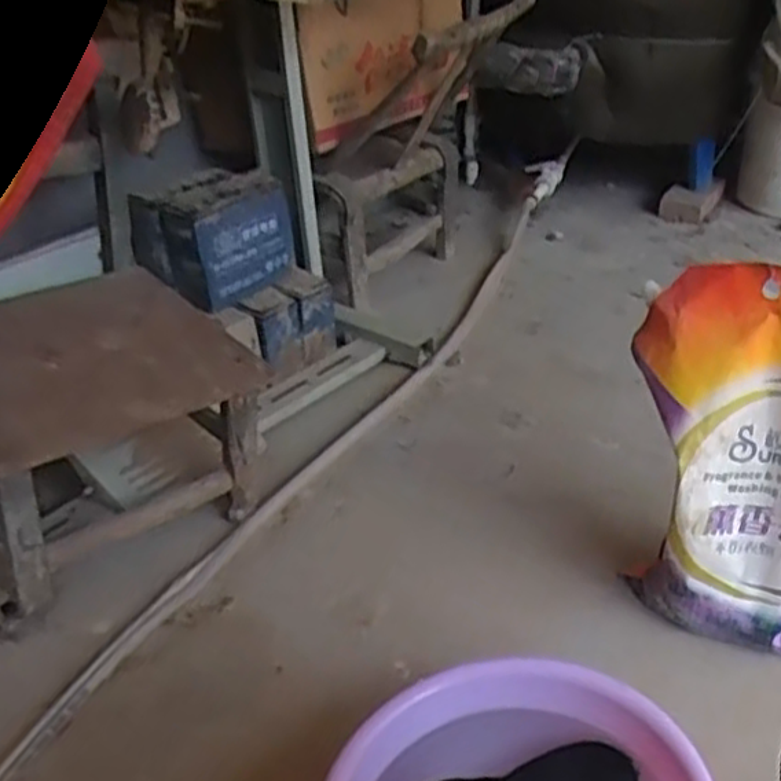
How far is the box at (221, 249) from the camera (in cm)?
148.4
